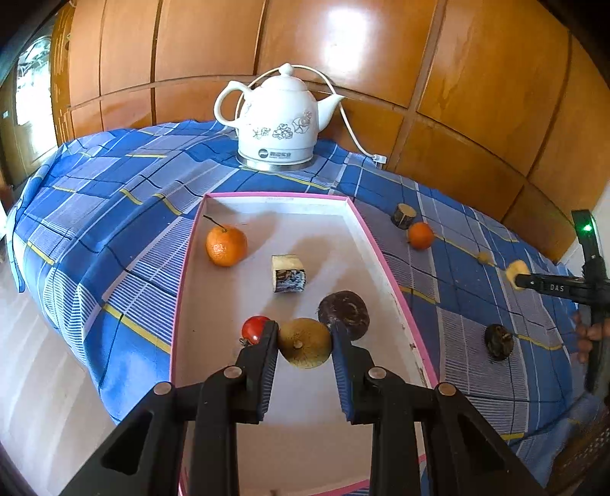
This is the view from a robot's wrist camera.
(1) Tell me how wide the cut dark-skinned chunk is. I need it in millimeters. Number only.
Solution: 27
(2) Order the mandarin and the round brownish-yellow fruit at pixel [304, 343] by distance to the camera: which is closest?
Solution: round brownish-yellow fruit
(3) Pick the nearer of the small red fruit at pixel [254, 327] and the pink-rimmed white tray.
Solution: small red fruit
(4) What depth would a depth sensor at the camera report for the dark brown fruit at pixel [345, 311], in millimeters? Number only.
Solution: 180
